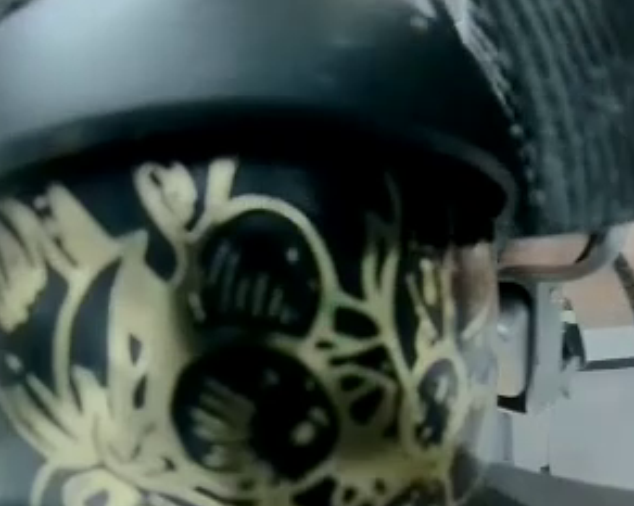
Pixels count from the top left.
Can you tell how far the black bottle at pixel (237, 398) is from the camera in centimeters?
7.1
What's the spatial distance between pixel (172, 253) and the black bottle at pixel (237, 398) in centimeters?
3.9
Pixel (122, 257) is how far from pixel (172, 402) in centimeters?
3.8
